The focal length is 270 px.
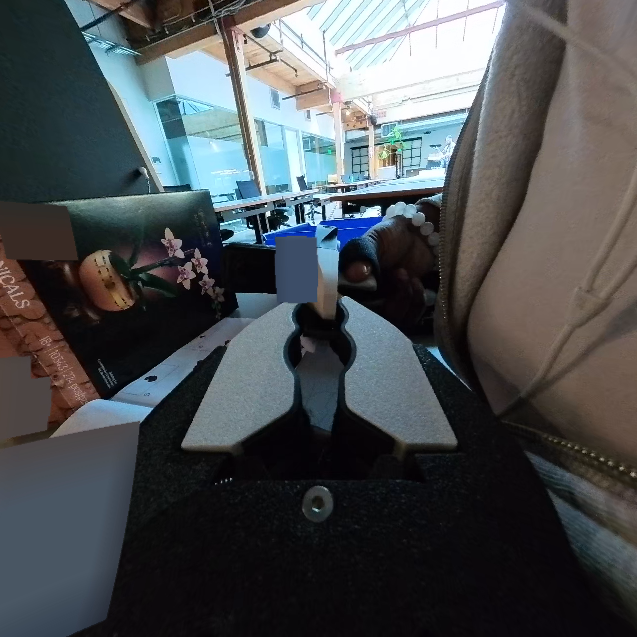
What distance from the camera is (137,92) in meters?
4.013

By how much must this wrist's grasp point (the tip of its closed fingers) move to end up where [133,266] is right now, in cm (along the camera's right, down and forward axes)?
(-20.5, -4.9, 15.1)

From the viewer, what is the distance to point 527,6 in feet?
0.303

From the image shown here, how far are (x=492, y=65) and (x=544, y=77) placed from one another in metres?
0.021

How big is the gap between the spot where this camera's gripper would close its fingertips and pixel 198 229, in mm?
306

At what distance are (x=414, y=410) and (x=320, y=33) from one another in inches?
270.04

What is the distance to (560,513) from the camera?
0.222 feet

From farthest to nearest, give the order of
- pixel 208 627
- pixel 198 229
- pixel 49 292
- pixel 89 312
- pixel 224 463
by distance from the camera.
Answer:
pixel 198 229 > pixel 89 312 > pixel 49 292 > pixel 224 463 > pixel 208 627

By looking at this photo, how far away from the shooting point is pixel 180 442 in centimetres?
6.5

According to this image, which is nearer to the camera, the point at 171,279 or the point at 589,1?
the point at 589,1

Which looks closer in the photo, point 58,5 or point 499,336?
point 499,336

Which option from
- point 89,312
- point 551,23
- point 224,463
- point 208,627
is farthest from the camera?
point 89,312

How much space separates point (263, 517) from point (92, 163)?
0.500 m

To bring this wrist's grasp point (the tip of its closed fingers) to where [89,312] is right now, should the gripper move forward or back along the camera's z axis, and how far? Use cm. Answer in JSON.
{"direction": "forward", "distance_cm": 11.5}

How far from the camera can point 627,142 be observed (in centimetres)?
7.3

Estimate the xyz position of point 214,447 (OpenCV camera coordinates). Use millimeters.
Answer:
(-25, 31, 64)

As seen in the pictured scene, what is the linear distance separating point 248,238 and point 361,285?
4.262 meters

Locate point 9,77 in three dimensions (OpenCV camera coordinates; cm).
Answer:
(-35.1, -27.4, 30.3)

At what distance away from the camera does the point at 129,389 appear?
29.1 centimetres

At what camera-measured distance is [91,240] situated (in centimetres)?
25.7

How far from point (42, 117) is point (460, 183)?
482mm

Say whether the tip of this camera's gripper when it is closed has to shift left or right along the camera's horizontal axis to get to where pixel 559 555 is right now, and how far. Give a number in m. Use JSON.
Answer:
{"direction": "right", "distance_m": 0.041}

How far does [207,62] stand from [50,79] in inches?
224.04

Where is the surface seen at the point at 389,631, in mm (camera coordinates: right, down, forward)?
(10, 43, 37)

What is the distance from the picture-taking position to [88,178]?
35.7cm

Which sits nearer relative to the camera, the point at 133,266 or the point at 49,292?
the point at 49,292

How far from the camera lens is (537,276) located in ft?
0.325
